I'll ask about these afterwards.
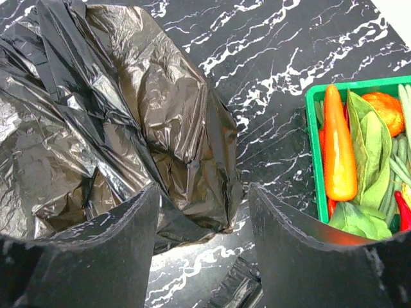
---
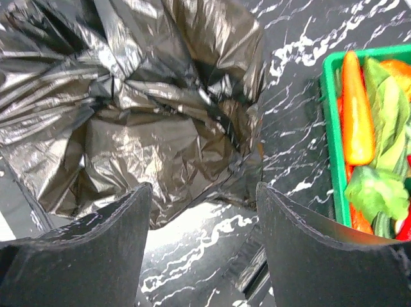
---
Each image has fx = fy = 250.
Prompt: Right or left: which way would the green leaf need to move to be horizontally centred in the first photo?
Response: left

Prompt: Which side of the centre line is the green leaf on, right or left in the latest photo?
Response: right

